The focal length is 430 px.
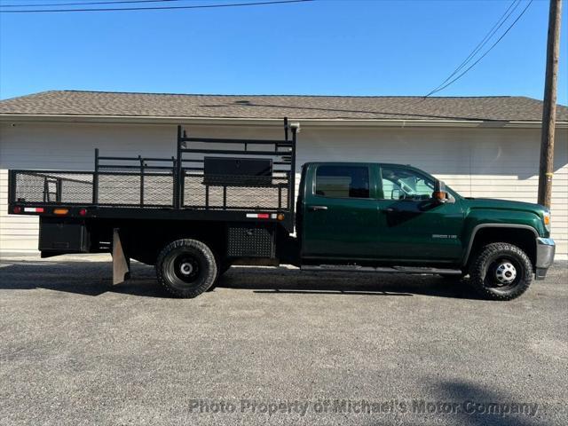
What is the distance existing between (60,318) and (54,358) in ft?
4.64

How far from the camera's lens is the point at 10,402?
122 inches

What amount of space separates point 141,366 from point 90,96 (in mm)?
11629

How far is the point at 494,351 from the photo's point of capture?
4.28 m

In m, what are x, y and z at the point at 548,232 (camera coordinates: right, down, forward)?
(3.98, 0.29, 6.40)

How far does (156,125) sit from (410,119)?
6.42 m

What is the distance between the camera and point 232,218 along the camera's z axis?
618cm

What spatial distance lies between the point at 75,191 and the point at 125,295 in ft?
5.62

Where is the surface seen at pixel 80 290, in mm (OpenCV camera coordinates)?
(-3197, 1219, 6695)

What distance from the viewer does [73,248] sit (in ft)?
20.2

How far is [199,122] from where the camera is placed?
34.7 ft

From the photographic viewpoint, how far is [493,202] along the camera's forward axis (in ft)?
20.8

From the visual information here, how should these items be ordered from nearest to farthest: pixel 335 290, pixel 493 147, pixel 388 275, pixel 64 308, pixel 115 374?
pixel 115 374
pixel 64 308
pixel 335 290
pixel 388 275
pixel 493 147

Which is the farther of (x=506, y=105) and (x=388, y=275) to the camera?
(x=506, y=105)

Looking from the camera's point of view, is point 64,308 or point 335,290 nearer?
point 64,308

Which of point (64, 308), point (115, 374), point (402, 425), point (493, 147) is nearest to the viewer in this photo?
point (402, 425)

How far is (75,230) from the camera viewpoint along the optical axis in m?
6.17

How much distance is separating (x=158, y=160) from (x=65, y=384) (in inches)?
177

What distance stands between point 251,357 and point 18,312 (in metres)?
3.39

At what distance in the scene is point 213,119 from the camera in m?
10.5

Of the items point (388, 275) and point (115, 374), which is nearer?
point (115, 374)

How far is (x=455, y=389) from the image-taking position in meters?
3.42

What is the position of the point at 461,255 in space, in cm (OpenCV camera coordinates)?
(262, 62, 630)
